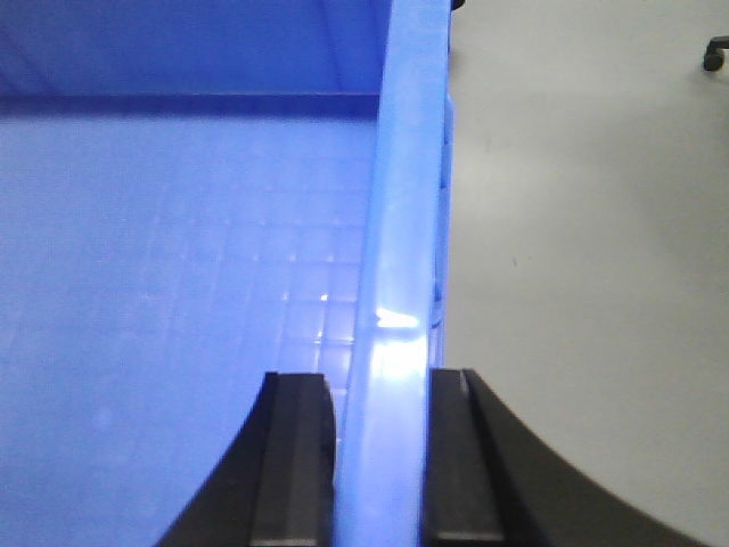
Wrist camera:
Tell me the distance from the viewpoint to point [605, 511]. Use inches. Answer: I'd estimate 2.7 inches.
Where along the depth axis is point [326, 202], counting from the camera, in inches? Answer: About 11.9 inches from the camera.
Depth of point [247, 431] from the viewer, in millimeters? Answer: Depth: 96 millimeters.
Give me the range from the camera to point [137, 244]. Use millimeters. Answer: Looks like 306 millimeters.
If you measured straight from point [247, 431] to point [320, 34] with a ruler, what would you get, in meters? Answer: Best guess: 0.275 meters.
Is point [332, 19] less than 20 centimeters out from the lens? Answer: Nope.
